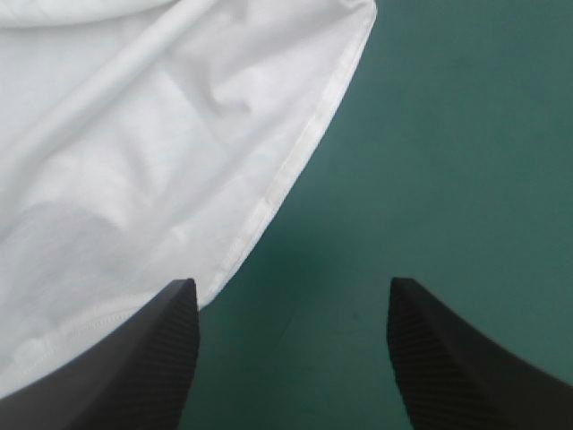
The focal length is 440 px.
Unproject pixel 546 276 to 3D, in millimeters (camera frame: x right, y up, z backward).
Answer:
(144, -45, -247)

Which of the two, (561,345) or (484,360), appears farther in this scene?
(561,345)

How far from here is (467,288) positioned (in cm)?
24.5

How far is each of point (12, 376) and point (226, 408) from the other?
0.110 m

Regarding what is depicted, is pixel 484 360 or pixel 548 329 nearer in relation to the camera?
pixel 484 360

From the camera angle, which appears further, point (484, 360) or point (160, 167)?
point (160, 167)

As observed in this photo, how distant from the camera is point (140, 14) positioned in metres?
0.231

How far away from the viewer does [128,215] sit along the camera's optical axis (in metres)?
0.231

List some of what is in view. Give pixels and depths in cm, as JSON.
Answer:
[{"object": "T-shirt", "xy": [135, 179], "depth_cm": 23.1}]

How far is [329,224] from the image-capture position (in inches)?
9.51

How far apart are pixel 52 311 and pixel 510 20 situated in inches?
11.46

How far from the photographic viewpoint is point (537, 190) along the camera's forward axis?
0.248 m

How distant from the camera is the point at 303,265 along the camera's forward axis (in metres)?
0.240

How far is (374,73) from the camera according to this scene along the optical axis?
9.63 inches

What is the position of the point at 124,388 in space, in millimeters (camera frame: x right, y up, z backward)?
(-26, -32, -73)

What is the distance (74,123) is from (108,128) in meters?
0.016

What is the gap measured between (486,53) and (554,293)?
138 millimetres

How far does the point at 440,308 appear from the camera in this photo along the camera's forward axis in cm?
9.9
